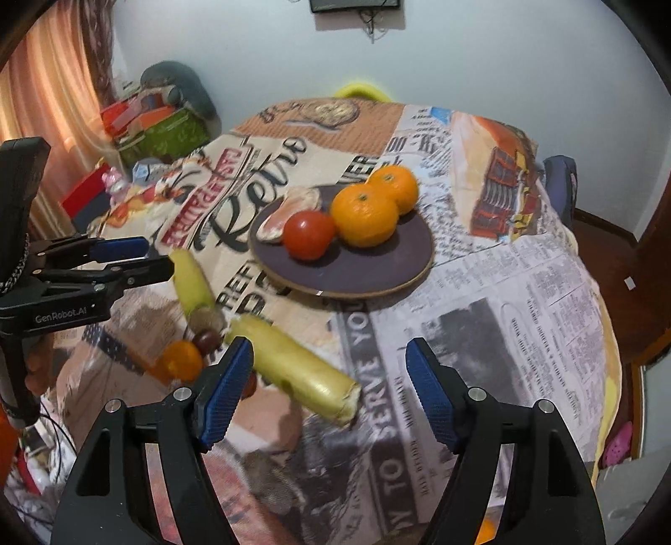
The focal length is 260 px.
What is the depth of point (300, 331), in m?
0.209
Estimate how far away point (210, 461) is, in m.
0.137
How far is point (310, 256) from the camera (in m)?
0.230
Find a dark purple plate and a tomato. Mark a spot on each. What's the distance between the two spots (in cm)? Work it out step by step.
Dark purple plate: at (346, 273), depth ≈ 23.5 cm
Tomato: at (308, 233), depth ≈ 22.4 cm
Difference in the image plane ≈ 4.8 cm
Depth difference = 23.5 - 22.4 = 1.1 cm
Total distance = √(difference in the image plane² + depth difference²) = √(4.8² + 1.1²) = 4.9 cm
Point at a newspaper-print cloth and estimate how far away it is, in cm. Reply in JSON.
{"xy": [508, 307], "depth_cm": 19.7}
